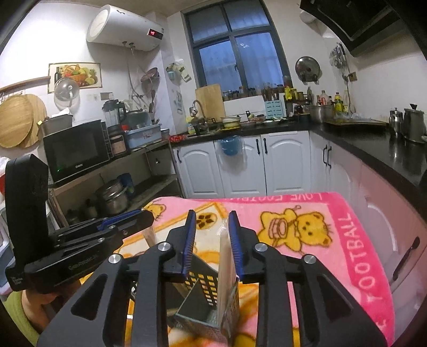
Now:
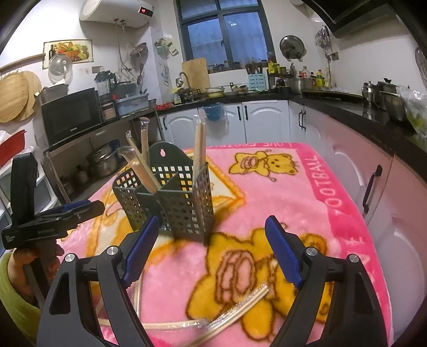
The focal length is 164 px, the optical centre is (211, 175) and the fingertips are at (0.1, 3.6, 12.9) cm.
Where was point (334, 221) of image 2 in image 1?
[366, 310]
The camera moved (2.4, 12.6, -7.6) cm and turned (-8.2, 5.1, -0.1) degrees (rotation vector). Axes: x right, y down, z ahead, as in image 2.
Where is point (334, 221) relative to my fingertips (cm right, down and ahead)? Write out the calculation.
Same point in image 1: (366, 310)
Lens distortion: too large to triangulate
Estimated depth ≈ 22.8 cm
Right of the camera ≈ 22.4 cm
Down from the camera ≈ 8.4 cm
Offset = (right, down, depth) − fingertips = (22.4, 8.4, 22.8) − (0.1, 3.6, 12.9) = (22.3, 4.8, 9.9) cm
Between the fingers? no
